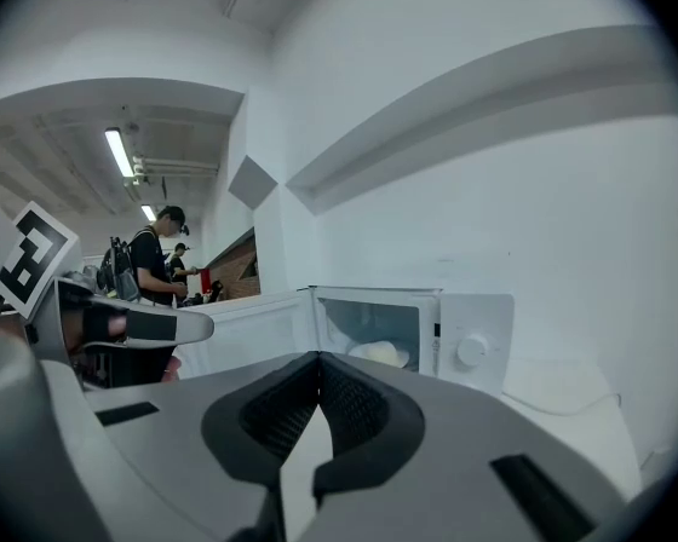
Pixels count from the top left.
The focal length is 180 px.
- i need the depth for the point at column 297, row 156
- The z-distance from the camera to the point at column 297, row 156 is 70.3 centimetres.
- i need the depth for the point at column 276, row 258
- The z-distance from the camera to the point at column 276, row 258 is 87.5 centimetres.
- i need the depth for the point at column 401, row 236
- The z-distance from the camera to the point at column 401, row 236 is 60.1 centimetres.
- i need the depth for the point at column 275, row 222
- The z-distance from the camera to the point at column 275, row 222 is 84.7 centimetres.
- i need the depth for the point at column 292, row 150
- The z-distance from the camera to the point at column 292, row 150 is 72.9 centimetres.
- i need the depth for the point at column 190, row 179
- The z-distance from the camera to the point at column 190, row 179 is 266.9 centimetres.
